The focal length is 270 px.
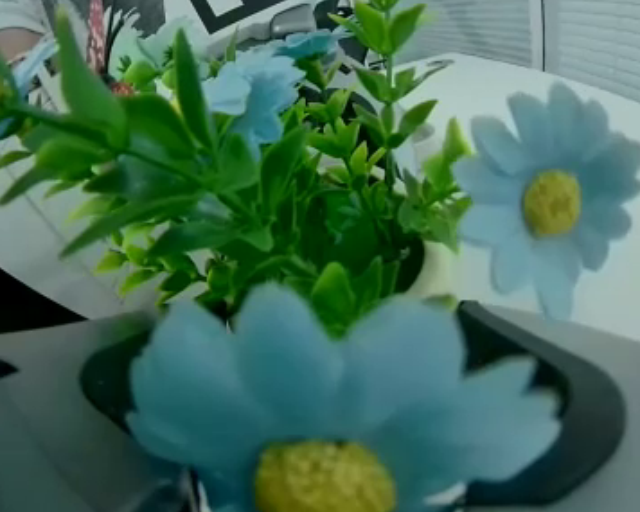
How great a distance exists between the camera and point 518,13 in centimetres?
34.7

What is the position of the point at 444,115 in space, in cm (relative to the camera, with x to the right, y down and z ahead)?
(16.5, -17.7, 30.1)

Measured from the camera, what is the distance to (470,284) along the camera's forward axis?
162 millimetres

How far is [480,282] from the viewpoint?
0.525 feet

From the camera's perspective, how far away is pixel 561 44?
1.003ft

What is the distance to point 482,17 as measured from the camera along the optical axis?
45.5 cm

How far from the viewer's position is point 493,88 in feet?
1.043

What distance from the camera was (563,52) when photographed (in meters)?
0.316

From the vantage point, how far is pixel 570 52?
300 mm

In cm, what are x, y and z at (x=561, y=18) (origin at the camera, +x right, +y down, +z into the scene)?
(46.9, -41.5, 26.9)

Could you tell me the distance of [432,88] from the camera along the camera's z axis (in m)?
0.385

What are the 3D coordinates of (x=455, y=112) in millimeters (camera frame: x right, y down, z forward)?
(181, -182, 297)
